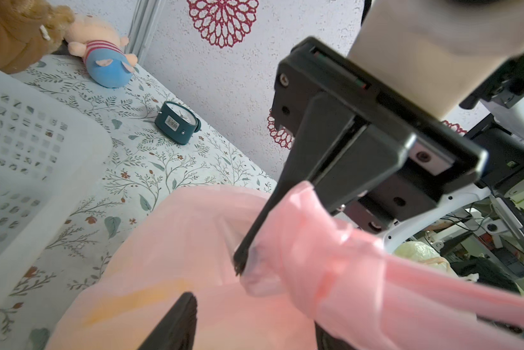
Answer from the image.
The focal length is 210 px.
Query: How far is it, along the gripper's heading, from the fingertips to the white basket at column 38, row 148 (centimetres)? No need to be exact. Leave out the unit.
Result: 16
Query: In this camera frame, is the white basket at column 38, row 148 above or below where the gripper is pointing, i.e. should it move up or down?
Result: up
